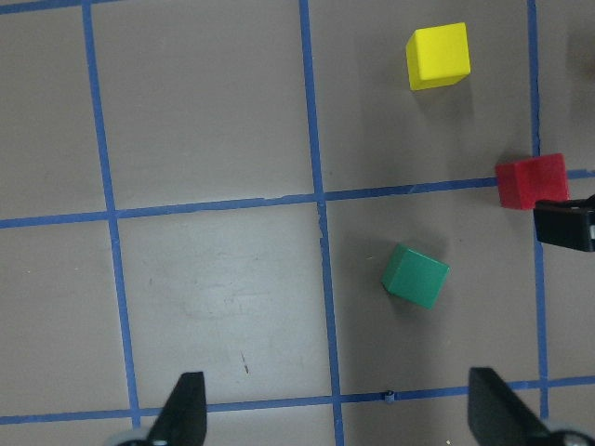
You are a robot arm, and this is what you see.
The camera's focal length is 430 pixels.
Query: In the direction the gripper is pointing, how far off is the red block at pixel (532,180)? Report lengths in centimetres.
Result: roughly 27.9 cm
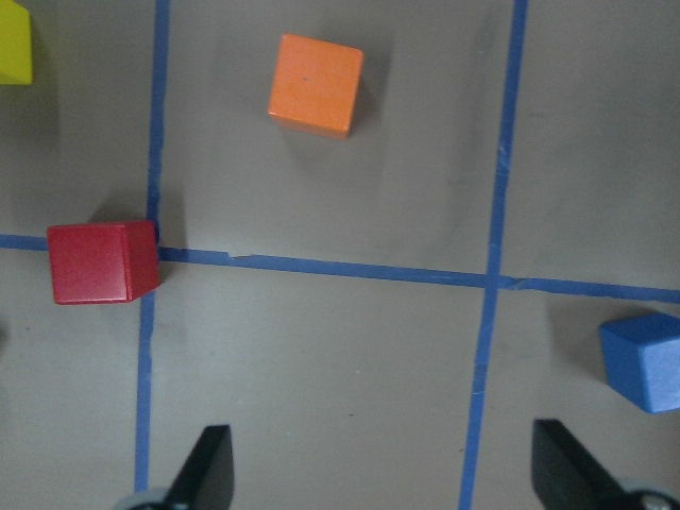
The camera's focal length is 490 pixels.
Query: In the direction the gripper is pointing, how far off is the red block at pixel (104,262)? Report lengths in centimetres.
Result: roughly 14.0 cm
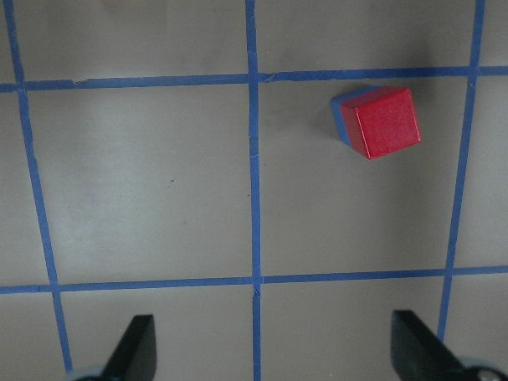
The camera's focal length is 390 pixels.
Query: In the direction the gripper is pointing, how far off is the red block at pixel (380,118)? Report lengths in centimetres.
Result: roughly 18.5 cm
